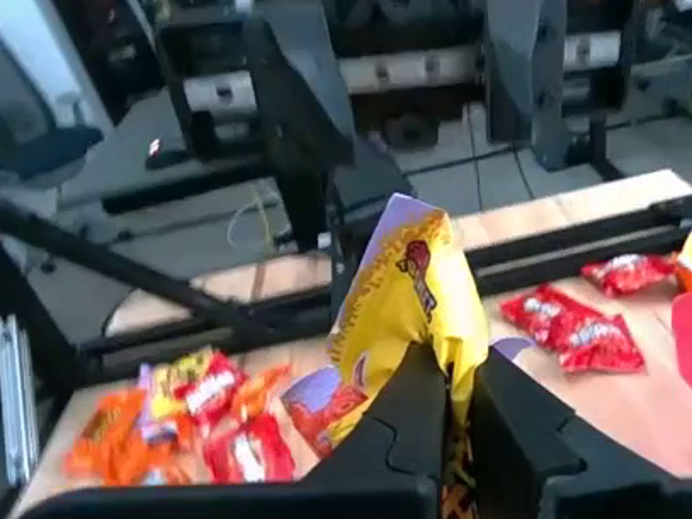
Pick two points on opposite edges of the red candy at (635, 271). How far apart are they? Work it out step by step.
True size ~ 8.8 cm
Opposite edges: (593, 283), (672, 261)
Size in pixels = sqrt((672 - 593)**2 + (283 - 261)**2) = 82 px
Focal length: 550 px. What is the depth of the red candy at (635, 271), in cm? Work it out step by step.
Depth = focal length * true size / size in pixels = 550 * 8.8 / 82 = 59.0 cm
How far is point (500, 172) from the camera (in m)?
2.741
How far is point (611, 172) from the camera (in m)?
2.500
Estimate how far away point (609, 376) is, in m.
0.477
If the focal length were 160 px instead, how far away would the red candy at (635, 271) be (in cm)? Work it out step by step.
Depth = focal length * true size / size in pixels = 160 * 8.8 / 82 = 17.2 cm
